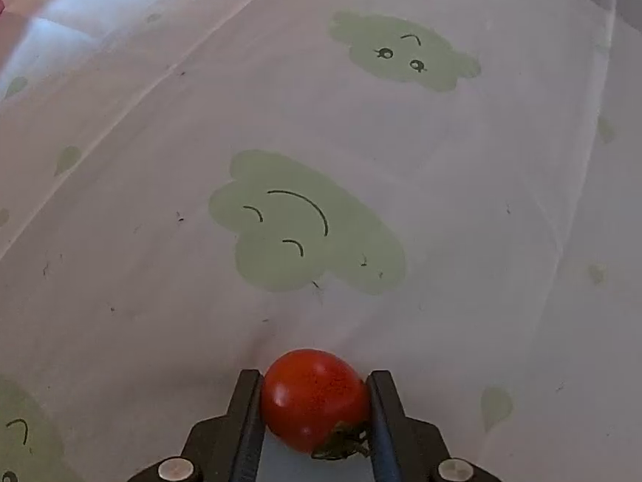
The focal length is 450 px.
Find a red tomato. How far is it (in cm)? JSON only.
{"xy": [313, 398], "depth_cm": 10.3}
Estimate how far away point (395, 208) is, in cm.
14.8
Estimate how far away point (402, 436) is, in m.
0.088
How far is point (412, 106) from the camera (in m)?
0.166
